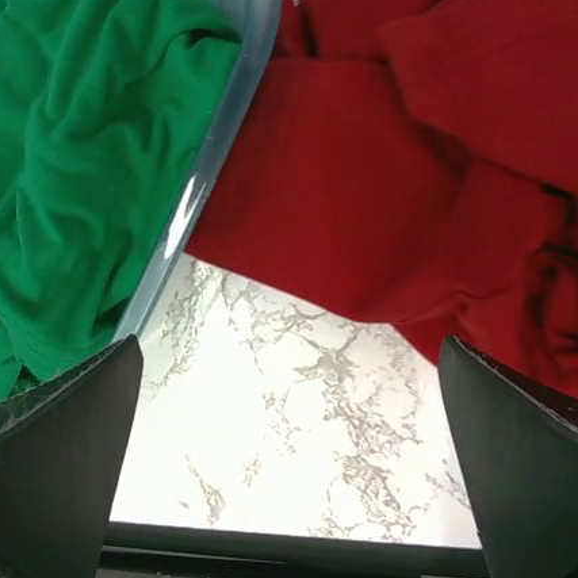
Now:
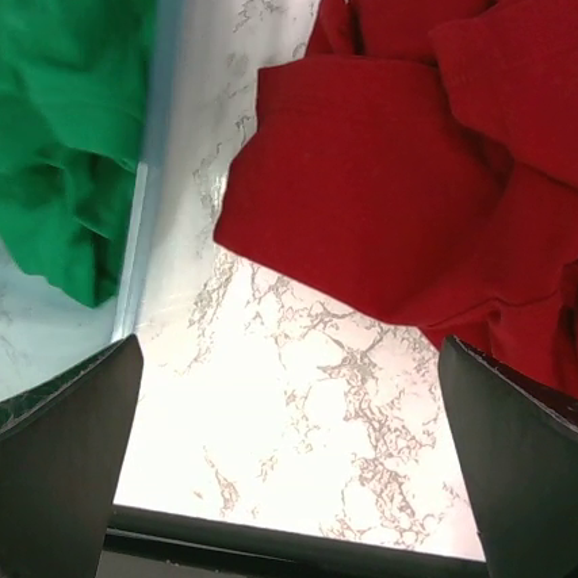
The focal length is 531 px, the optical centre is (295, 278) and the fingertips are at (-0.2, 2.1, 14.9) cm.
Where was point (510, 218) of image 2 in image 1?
[471, 211]
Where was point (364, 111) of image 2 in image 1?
[322, 113]
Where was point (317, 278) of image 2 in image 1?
[288, 281]
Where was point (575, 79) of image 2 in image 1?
[524, 70]
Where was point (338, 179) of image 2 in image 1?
[302, 182]
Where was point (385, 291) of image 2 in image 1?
[355, 290]
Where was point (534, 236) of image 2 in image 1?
[494, 228]
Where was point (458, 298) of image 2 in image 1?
[426, 293]
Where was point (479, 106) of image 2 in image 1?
[433, 101]
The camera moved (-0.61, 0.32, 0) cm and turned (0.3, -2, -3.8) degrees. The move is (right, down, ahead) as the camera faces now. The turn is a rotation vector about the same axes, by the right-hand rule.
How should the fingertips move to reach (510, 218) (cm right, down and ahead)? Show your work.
Match in image 1: (471, 211)
Lens distortion: small, but the point shifts too little to triangulate reliably
Depth ≈ 21.2 cm
Right of the camera = (x − centre x) × depth / focal length = (510 − 295) × 21.2 / 531 = 8.6 cm
Down from the camera = (y − centre y) × depth / focal length = (218 − 278) × 21.2 / 531 = -2.4 cm
From the fingertips = (right, down, depth) − fingertips = (8.6, -2.4, 21.2) − (-0.2, 2.1, 14.9) = (8.8, -4.5, 6.3) cm
Would the fingertips close on that exact spot? no
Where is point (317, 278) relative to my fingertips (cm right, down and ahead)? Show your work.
Match in image 1: (288, 281)
Lens distortion: small, but the point shifts too little to triangulate reliably
Depth ≈ 27.2 cm
Right of the camera = (x − centre x) × depth / focal length = (317 − 295) × 27.2 / 531 = 1.1 cm
Down from the camera = (y − centre y) × depth / focal length = (278 − 278) × 27.2 / 531 = 0.0 cm
From the fingertips = (right, down, depth) − fingertips = (1.1, 0.0, 27.2) − (-0.2, 2.1, 14.9) = (1.3, -2.1, 12.3) cm
Would the fingertips close on that exact spot? no
